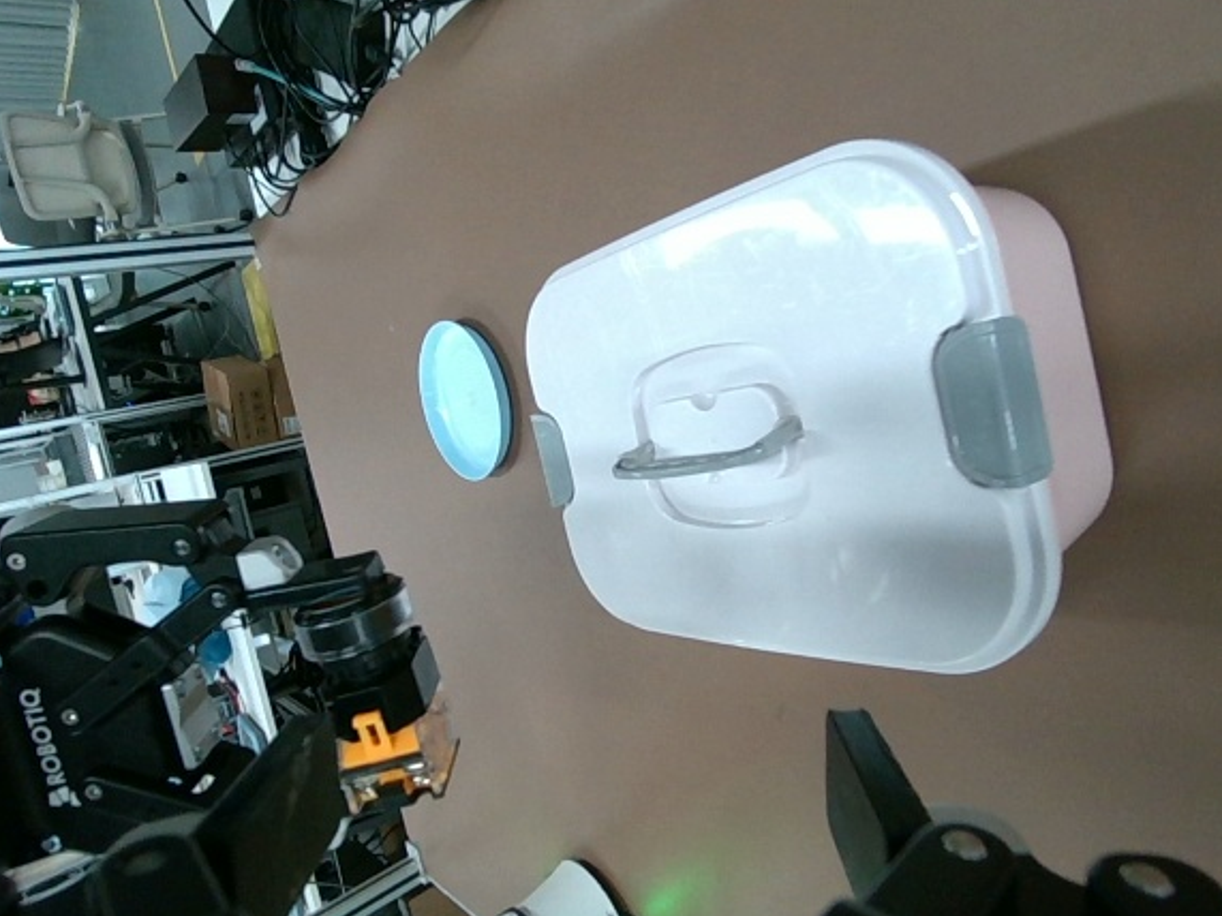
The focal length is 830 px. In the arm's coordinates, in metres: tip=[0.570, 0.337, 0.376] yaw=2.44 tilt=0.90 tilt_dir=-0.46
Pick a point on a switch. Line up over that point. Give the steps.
Switch: at (388, 737)
Where the gripper would land: (1216, 393)
Error right in the picture ≈ -0.096 m
Error up in the picture ≈ -0.058 m
Picture right, in the arm's axes = (cos(yaw), sin(yaw)) = (cos(2.44), sin(2.44)) = (-0.764, 0.645)
Picture up, in the arm's axes = (-sin(yaw), cos(yaw)) = (-0.645, -0.764)
Move = error right × picture right + error up × picture up = -0.096 × (-0.764, 0.645) + (-0.058) × (-0.645, -0.764) = (0.111, -0.018) m
Target = tip + move = (0.570, 0.337) + (0.111, -0.018) = (0.681, 0.319) m
Length of the move = √(0.111² + (-0.018)²) = 0.112 m
Lined up before moving (within 0.02 m)? 0.112 ≥ 0.02, so no
